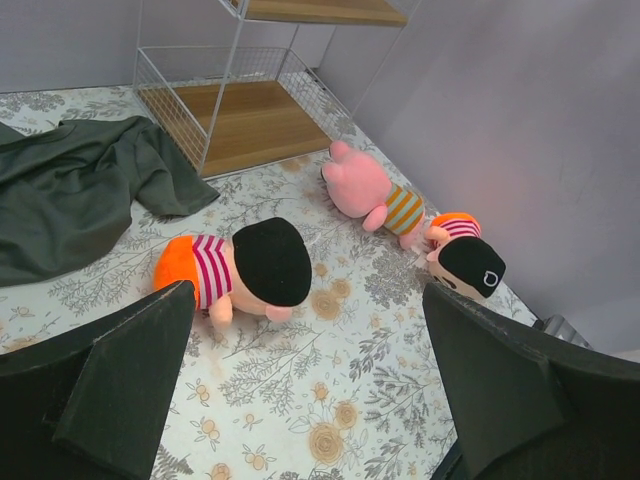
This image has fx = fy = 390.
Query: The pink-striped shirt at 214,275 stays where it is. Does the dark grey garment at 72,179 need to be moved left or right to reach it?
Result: Right
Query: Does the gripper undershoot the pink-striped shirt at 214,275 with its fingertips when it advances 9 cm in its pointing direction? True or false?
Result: True
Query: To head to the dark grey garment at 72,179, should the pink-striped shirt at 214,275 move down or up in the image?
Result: Up
